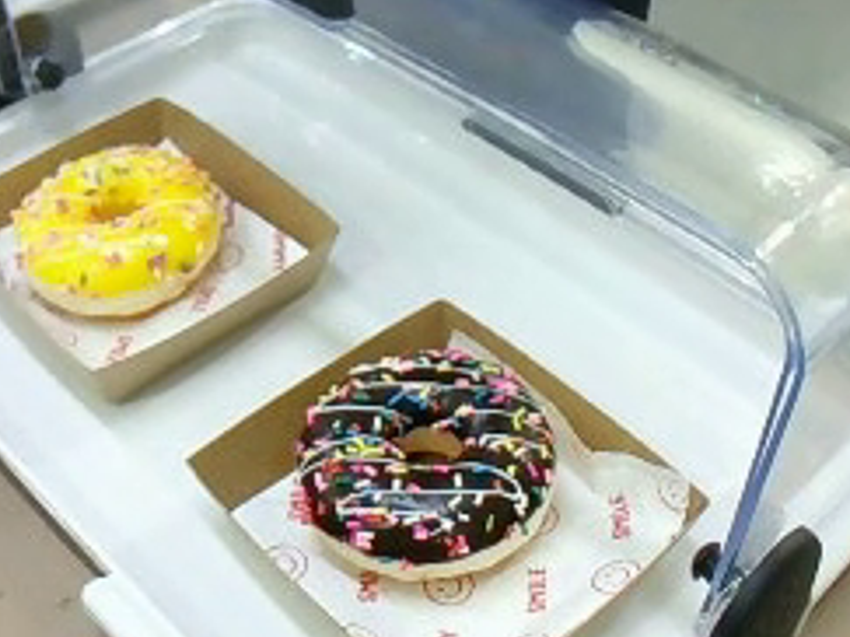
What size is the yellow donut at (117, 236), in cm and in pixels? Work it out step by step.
Physical size ~ 9.3 cm
Edge pixels: (15, 232), (222, 232)
Size in the image = 222 - 15 = 207 px
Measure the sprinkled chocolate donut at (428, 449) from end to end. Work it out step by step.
Physical size ~ 9.1 cm
Edge pixels: (298, 485), (551, 446)
Size in the image = sqrt((551 - 298)**2 + (485 - 446)**2) = 256 px
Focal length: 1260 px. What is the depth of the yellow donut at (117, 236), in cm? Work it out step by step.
Distance from the camera = focal length * physical size / size in the image = 1260 * 9.3 / 207 = 56.6 cm
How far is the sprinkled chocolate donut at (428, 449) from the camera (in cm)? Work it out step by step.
Distance from the camera = focal length * physical size / size in the image = 1260 * 9.1 / 256 = 44.8 cm
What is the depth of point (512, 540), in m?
0.43
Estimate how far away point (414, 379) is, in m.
0.47
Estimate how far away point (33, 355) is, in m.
0.54
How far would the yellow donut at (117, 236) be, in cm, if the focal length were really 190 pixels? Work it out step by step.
Distance from the camera = focal length * physical size / size in the image = 190 * 9.3 / 207 = 8.5 cm
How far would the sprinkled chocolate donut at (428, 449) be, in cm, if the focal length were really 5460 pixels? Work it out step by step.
Distance from the camera = focal length * physical size / size in the image = 5460 * 9.1 / 256 = 194.1 cm
